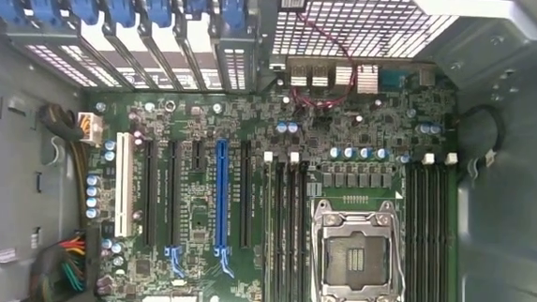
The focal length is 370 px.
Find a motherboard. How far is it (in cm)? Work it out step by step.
Location: (269, 206)
Edges: (102, 235), (455, 228)
Span in the image = √((455 − 102)² + (235 − 228)²) = 353 px
Physical span ≈ 30.9 cm
Distance = focal length × physical span ÷ span in the image = 370 × 30.9 ÷ 353 = 32.4 cm
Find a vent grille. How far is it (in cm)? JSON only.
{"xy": [376, 27], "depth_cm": 24.1}
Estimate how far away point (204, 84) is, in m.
0.31
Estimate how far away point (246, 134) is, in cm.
32.5
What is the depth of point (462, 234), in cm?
32.4
